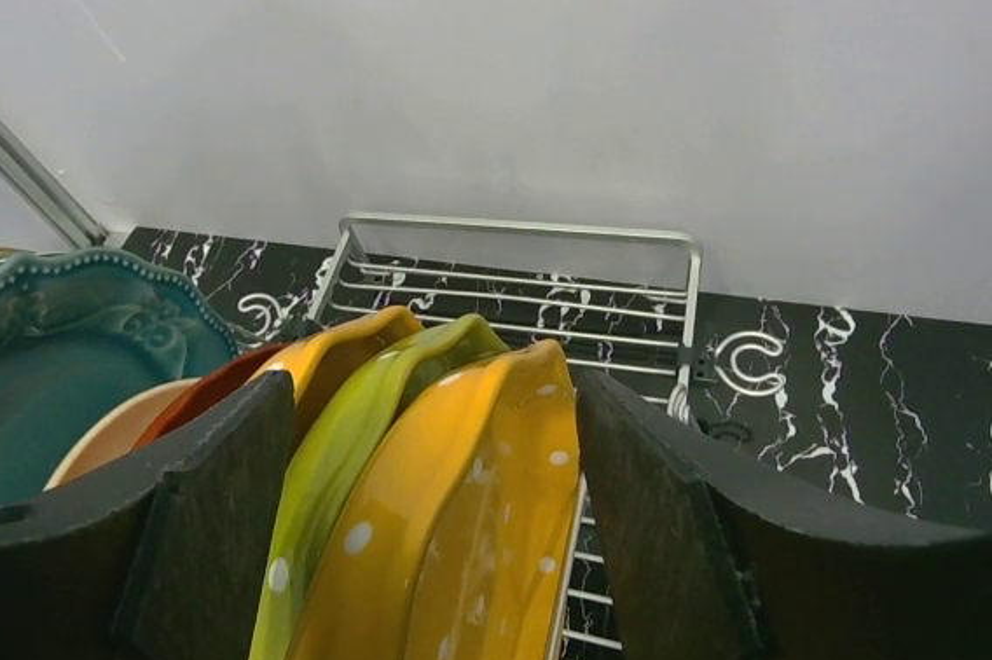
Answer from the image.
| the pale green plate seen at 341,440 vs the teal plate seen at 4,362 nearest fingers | the pale green plate |
